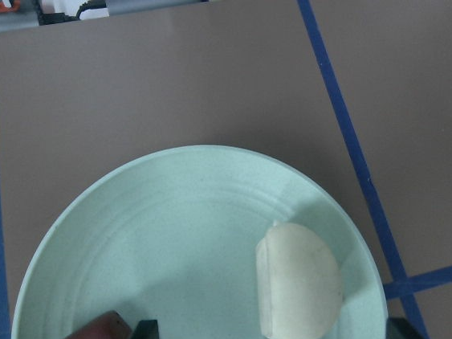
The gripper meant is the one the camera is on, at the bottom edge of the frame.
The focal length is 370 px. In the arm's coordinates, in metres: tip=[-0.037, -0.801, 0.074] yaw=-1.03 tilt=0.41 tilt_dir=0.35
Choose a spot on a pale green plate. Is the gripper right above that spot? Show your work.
Pale green plate: at (156, 241)
Spot straight below the gripper: (256, 323)
Error right in the image ≈ -0.059 m
Error up in the image ≈ 0.047 m
Image right, in the arm's axes = (cos(yaw), sin(yaw)) = (cos(-1.03), sin(-1.03)) = (0.515, -0.857)
Image up, in the arm's axes = (-sin(yaw), cos(yaw)) = (0.857, 0.515)
Move = error right × image right + error up × image up = -0.059 × (0.515, -0.857) + 0.047 × (0.857, 0.515) = (0.010, 0.075) m
Target = tip + move = (-0.037, -0.801) + (0.010, 0.075) = (-0.027, -0.726) m
Distance to move = √(0.010² + 0.075²) = 0.076 m
Lined up (within 0.02 m)? 0.076 ≥ 0.02, so no
